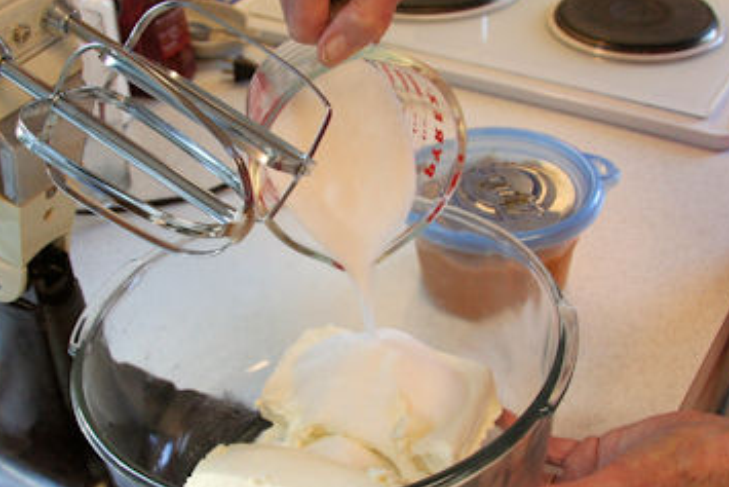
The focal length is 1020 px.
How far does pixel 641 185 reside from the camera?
107 centimetres

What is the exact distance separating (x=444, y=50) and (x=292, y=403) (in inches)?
24.7

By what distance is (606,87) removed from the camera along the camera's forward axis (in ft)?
3.87

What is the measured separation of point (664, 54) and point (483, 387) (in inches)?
25.8

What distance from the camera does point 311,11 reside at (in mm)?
711

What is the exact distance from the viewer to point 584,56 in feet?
4.09

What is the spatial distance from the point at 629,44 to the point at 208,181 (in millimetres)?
553

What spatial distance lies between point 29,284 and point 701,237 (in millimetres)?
644

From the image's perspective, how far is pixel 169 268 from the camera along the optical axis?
0.79 meters

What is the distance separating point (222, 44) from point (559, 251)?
579mm

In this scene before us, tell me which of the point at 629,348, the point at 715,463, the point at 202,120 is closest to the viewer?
the point at 202,120

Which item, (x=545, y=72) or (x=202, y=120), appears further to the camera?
(x=545, y=72)

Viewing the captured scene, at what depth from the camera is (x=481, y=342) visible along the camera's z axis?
2.80ft

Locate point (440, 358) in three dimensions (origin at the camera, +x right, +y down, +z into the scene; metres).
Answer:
(0.06, 0.08, 0.75)

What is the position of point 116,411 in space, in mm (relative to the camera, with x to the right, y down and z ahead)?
(-177, 120, 722)

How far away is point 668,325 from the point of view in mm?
903

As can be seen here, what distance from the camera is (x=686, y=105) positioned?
114 centimetres

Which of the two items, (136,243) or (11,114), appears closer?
(11,114)

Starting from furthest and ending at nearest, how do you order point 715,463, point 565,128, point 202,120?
point 565,128
point 715,463
point 202,120

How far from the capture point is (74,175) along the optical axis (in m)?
0.57

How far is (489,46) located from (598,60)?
133 mm

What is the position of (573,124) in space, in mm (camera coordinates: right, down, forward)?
(238, -136, 1160)

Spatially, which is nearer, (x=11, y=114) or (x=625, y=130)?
(x=11, y=114)
